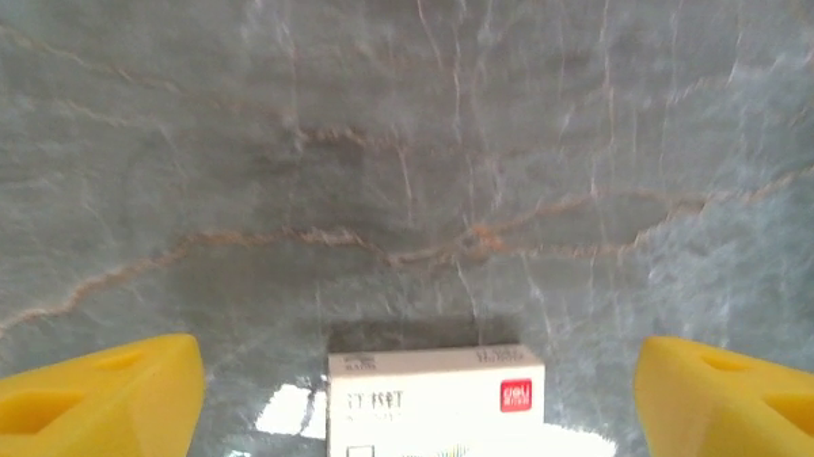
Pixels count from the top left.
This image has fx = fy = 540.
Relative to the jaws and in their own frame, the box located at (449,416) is 8 millimetres to the right, 42 millimetres down and 22 millimetres forward.
